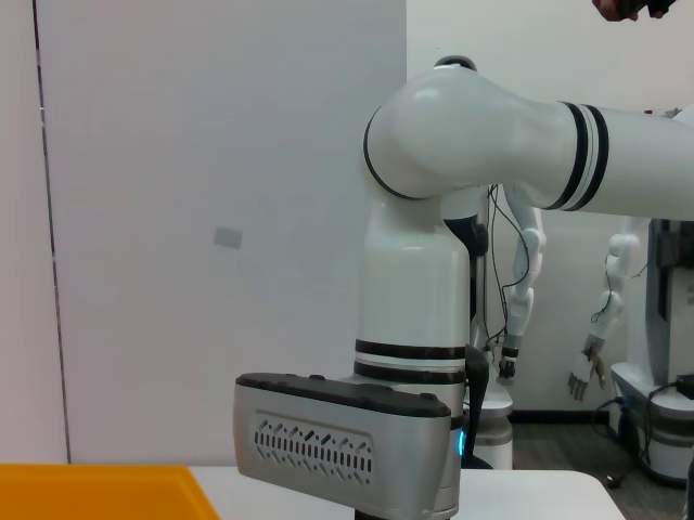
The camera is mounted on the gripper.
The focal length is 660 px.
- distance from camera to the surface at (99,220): 0.74 m.
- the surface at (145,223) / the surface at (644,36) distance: 2.37 m.
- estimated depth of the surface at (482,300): 2.59 m.
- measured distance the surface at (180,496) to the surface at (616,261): 2.13 m.
